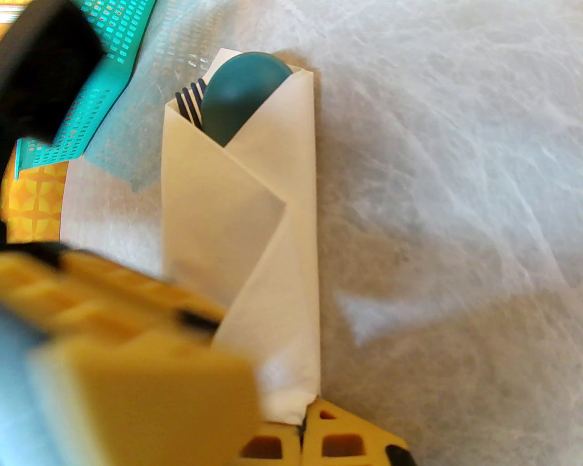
**What is the true 3D distance from the surface at (x=332, y=105) to the surface at (x=450, y=336), in centimeters?**
Approximately 8 centimetres.

**which is nearer, the surface at (x=332, y=105) or the surface at (x=110, y=210)**
The surface at (x=332, y=105).

**At what distance from the camera does the surface at (x=364, y=373) appear, in centimeters?**
Approximately 8 centimetres.

**Is the camera closer to the surface at (x=339, y=60) than to the surface at (x=450, y=336)? Reply YES or NO.**
NO.

**Please tell me the depth of the surface at (x=361, y=259) as seen from the camera. Answer in centimeters.**
Approximately 8 centimetres.

